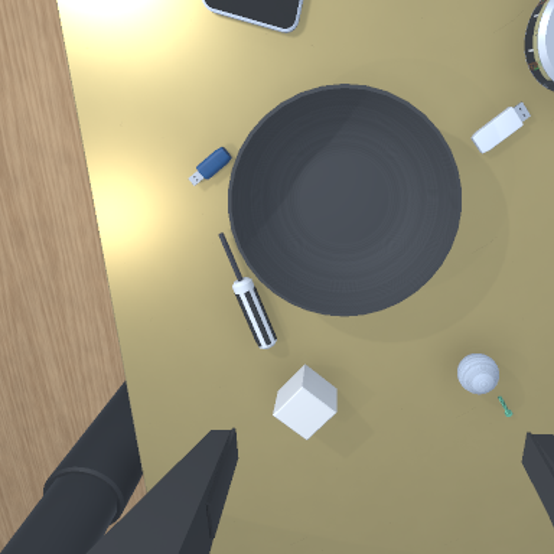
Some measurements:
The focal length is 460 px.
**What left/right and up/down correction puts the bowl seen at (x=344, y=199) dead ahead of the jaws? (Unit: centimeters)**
left 0.8 cm; up 0.4 cm

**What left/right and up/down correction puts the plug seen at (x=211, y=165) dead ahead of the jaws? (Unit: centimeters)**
left 12.3 cm; up 3.5 cm

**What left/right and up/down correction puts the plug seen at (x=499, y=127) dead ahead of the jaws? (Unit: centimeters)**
right 12.2 cm; up 6.5 cm

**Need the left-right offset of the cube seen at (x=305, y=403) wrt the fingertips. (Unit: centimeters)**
left 4.4 cm

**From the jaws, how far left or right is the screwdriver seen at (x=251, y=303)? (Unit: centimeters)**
left 9.4 cm

